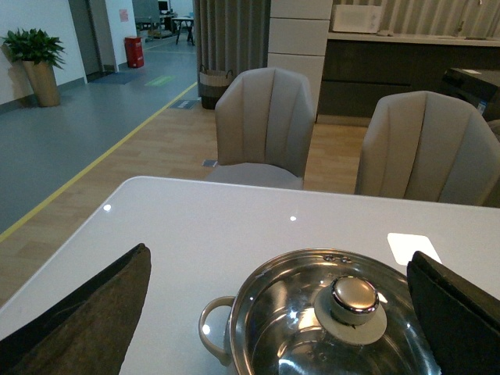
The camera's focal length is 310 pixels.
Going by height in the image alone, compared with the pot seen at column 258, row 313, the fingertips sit higher.
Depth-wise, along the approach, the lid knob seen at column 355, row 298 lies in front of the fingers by 120 mm.
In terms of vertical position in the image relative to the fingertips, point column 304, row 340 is further down.
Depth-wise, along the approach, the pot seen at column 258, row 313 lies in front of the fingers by 167 mm.
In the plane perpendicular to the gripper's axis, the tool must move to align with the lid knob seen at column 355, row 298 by 88 mm to the right and 157 mm down.
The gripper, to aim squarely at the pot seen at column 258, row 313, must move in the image down.
